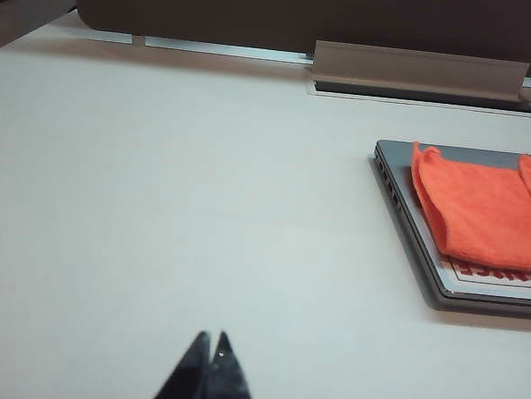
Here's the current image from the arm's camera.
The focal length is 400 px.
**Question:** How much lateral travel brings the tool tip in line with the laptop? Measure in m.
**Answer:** right by 0.154m

